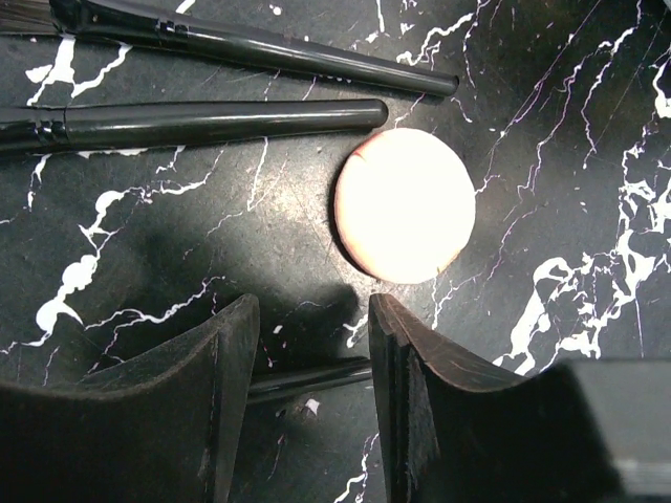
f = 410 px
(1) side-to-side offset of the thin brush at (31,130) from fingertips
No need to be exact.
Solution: left 0.08 meters
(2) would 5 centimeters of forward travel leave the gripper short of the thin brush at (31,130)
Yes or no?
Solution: no
